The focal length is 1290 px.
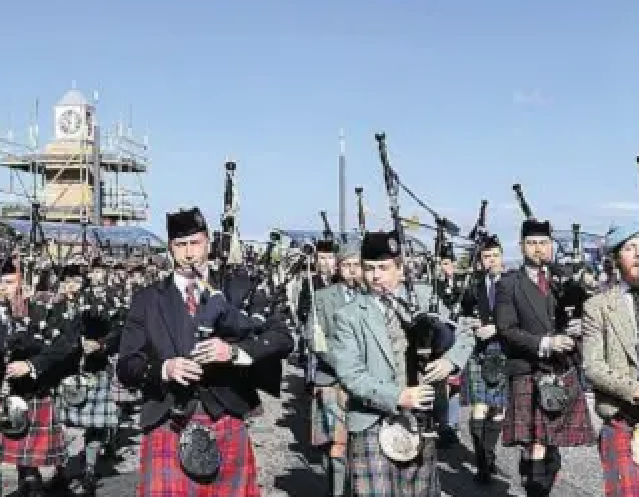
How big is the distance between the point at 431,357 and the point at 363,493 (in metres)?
0.70

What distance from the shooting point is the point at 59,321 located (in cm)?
796

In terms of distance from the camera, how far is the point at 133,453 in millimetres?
11427

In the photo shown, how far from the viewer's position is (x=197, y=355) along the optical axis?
5305 mm

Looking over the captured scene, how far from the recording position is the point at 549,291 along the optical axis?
8.28m

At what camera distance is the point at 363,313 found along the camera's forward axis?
5.77 meters

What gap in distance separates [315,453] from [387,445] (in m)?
5.83

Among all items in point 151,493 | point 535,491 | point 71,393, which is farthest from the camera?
point 71,393

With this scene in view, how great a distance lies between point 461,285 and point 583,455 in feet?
6.76

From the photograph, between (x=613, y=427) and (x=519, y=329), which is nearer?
(x=613, y=427)

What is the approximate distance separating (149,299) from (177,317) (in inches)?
6.6

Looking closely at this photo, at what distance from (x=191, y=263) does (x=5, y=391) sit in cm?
290

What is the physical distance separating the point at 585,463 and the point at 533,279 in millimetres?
2933

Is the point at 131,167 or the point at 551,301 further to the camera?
the point at 131,167

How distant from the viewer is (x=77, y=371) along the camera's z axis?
28.8ft

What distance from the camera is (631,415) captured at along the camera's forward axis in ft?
19.1

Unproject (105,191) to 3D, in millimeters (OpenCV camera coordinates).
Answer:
(-11020, -2933, 65834)

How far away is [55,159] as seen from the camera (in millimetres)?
69129

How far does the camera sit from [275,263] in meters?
18.7

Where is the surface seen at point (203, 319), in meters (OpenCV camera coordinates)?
(-0.50, 0.31, 5.59)

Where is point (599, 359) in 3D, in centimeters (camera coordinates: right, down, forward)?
(127, 50, 595)

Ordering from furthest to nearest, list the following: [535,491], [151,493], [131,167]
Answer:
[131,167]
[535,491]
[151,493]

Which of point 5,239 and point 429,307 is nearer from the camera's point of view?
point 429,307
